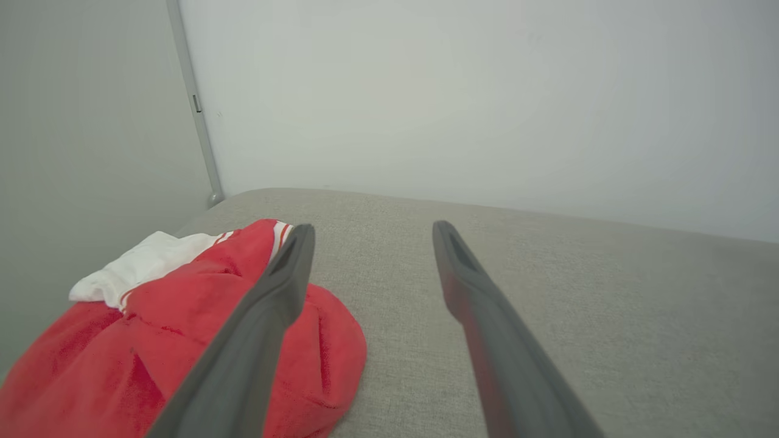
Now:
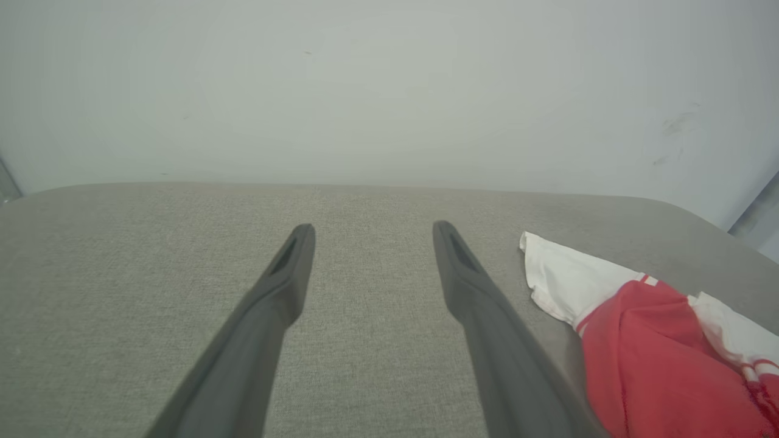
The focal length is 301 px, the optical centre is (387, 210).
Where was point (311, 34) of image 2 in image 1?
[468, 73]
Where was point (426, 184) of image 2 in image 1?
[559, 214]
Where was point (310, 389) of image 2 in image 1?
hidden
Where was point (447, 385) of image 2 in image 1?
[633, 386]
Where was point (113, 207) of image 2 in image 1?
[316, 205]
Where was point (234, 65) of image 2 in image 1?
[400, 100]
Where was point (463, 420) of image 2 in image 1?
[653, 418]
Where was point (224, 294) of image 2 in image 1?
[420, 278]
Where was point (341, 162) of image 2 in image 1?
[477, 186]
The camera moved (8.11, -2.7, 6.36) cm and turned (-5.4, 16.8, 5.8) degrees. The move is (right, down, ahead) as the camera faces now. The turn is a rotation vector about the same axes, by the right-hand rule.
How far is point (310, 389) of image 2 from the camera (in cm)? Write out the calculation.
In image 1: hidden, so can't triangulate
Depth by eye ≈ 19.0 cm
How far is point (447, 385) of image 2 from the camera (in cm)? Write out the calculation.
In image 1: (633, 386)
Lens distortion: too large to triangulate
Depth by eye ≈ 20.2 cm
